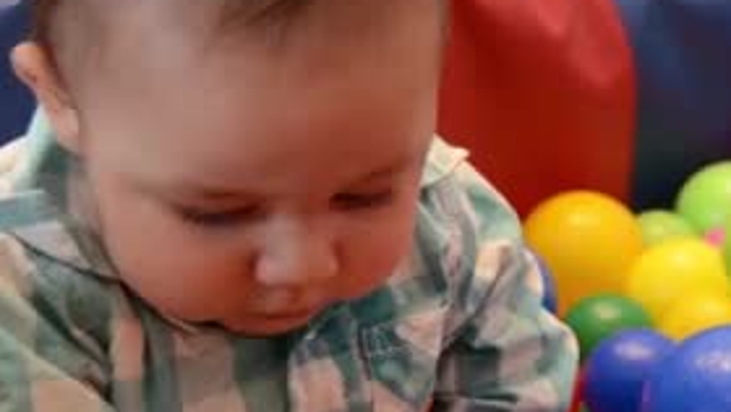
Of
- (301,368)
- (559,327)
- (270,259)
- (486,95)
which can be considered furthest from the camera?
(486,95)

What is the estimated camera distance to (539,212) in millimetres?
1434

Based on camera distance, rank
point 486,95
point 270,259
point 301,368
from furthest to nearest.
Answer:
point 486,95, point 301,368, point 270,259

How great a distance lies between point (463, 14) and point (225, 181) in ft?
2.56

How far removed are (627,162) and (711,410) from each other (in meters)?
0.64

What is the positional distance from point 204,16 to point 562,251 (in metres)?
0.83

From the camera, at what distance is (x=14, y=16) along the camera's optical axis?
1.00 meters

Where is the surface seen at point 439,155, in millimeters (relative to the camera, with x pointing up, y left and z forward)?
(31, -45, 877)

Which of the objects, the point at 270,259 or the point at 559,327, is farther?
the point at 559,327

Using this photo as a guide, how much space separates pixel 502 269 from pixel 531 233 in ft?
1.75

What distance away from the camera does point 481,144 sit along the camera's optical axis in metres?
1.42

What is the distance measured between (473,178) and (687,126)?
0.78m

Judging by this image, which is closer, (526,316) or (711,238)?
(526,316)

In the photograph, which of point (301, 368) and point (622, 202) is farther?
point (622, 202)

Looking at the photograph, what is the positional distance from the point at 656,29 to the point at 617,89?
10 cm

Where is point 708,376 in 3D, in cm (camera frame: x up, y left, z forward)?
(-12, -24, 99)

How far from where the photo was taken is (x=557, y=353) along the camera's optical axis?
3.05ft

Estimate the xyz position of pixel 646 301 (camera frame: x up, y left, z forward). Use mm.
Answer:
(-91, -269, 1368)

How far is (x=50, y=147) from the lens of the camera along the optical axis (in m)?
0.74

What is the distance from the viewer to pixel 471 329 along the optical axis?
892mm

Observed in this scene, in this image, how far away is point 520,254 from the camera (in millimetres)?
913

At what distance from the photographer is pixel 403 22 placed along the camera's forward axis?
0.62 metres

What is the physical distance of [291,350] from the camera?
2.55 ft
